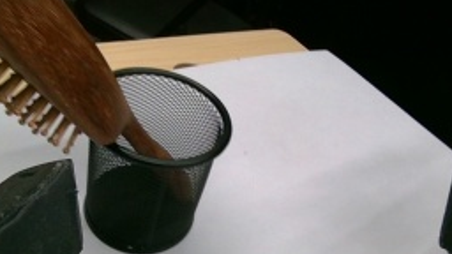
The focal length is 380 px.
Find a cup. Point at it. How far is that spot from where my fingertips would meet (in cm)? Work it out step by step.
Where the fingertips would meet: at (270, 181), depth ≈ 11.2 cm
Cup: at (143, 189), depth ≈ 22.6 cm
Forward = object depth - fingertip depth = 22.6 - 11.2 = 11.4 cm
Right of the fingertips ≈ -6.4 cm
Down from the fingertips ≈ 0.7 cm
Total distance = √(forward² + right² + down²) = √(11.4² + (-6.4)² + 0.7²) = 13.1 cm
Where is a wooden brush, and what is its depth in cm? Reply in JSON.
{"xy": [39, 67], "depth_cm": 14.4}
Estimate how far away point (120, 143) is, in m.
0.240
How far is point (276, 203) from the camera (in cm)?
34.9
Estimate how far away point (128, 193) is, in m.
0.231
